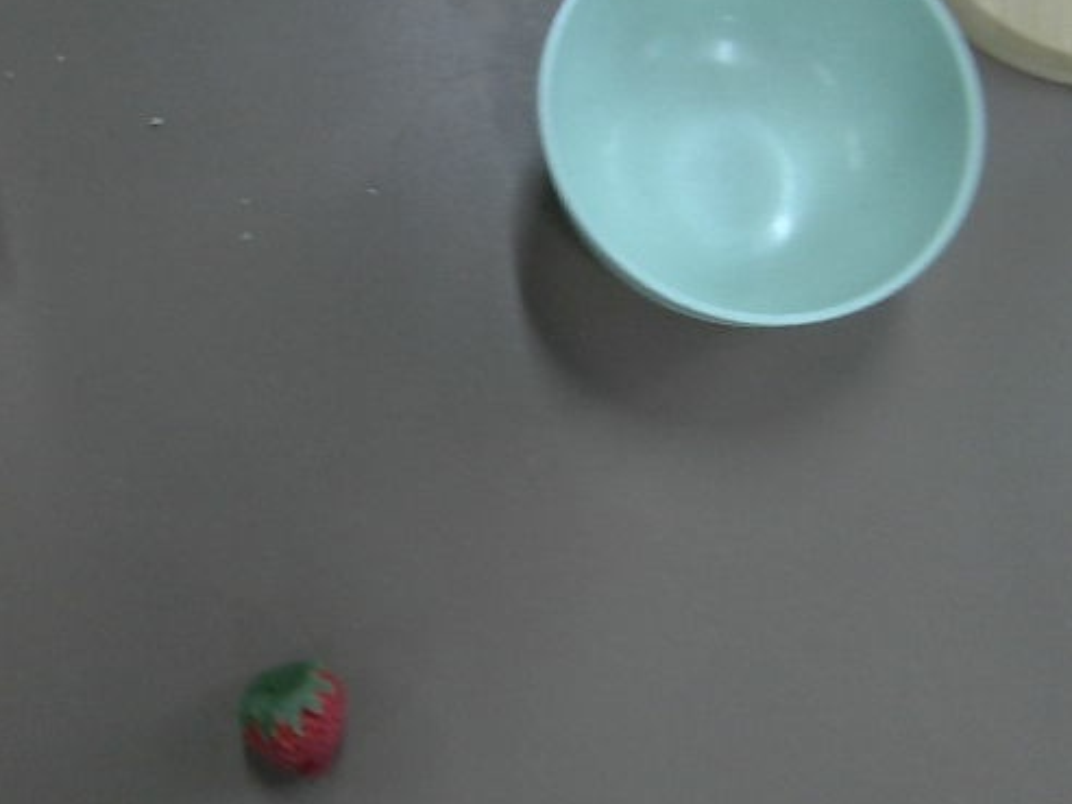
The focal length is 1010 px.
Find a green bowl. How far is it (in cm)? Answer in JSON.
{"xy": [763, 101], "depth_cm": 35.1}
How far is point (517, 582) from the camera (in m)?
0.333
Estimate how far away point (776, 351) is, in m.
0.348
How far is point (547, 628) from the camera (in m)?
0.331
